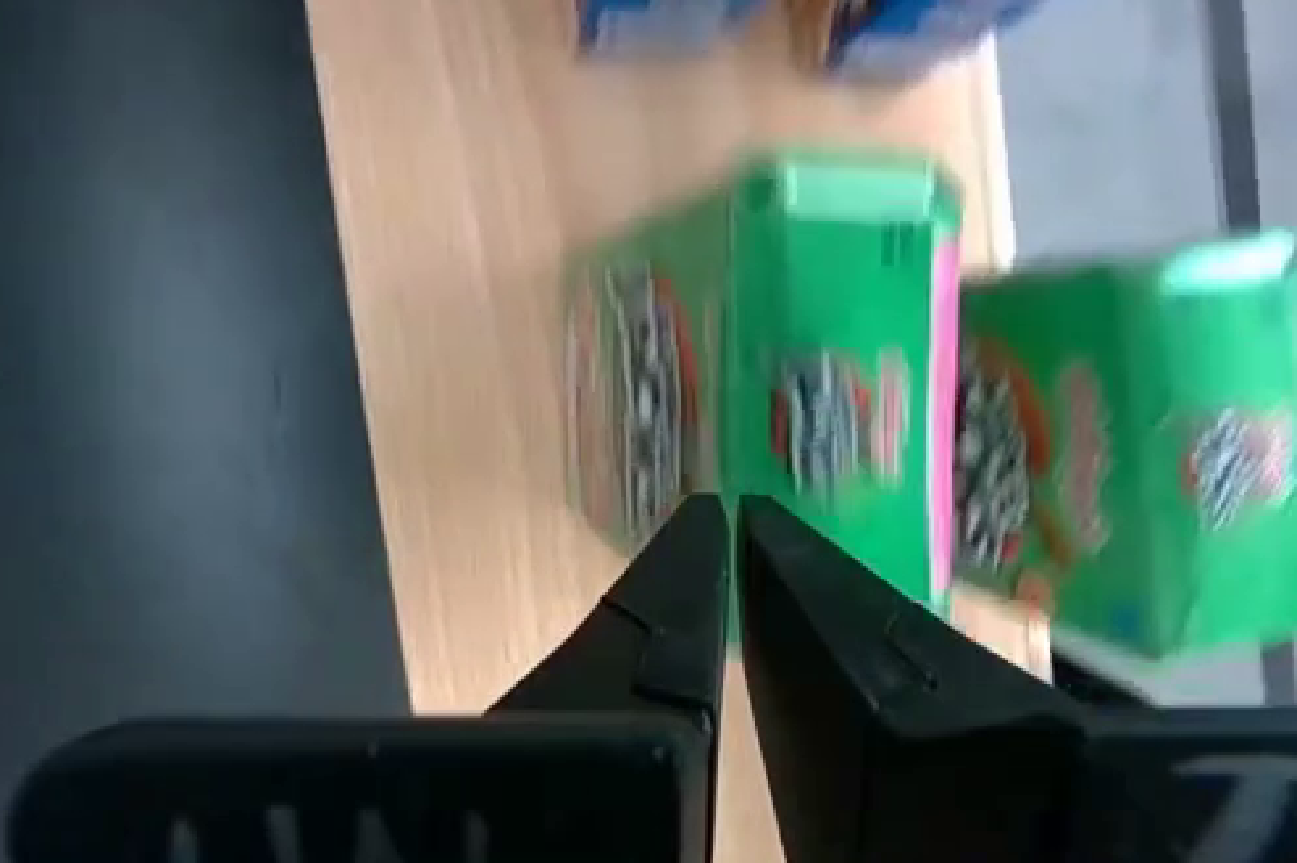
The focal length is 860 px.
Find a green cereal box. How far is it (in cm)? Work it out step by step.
Position in the image: (1140, 522)
Edges: (1120, 263), (1148, 657)
Span in pixels = √((1148 - 1120)² + (657 - 263)²) = 395 px
Actual span ≈ 7.1 cm
Distance = focal length × actual span / span in pixels = 860 × 7.1 / 395 = 15.5 cm
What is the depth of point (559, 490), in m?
0.241
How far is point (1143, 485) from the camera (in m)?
0.149
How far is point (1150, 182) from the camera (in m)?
1.327
